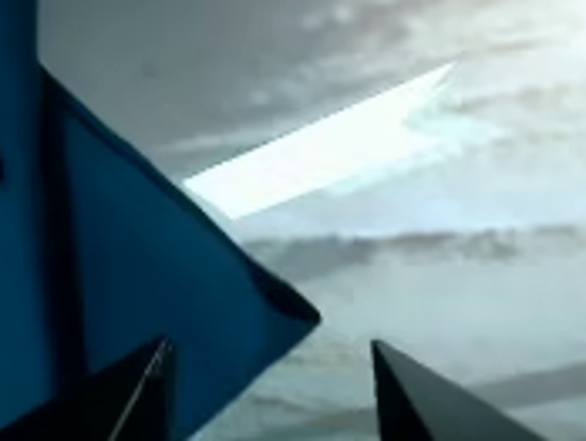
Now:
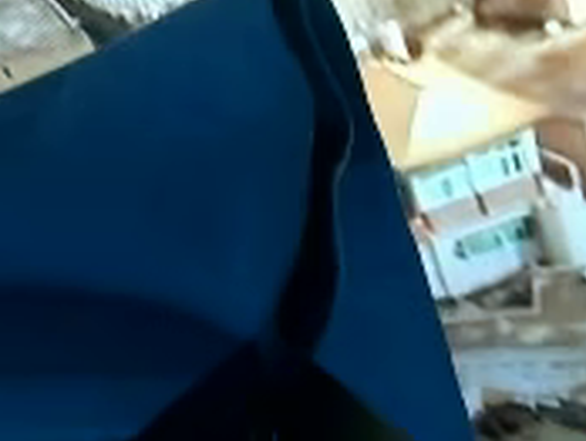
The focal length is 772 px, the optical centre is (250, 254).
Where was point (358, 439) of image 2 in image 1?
on the gripper
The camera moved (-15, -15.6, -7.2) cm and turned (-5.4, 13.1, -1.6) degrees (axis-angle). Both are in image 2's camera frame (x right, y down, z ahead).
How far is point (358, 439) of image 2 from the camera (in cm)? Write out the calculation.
In image 1: it moves with the camera, so can't triangulate
Depth ~ 11.5 cm
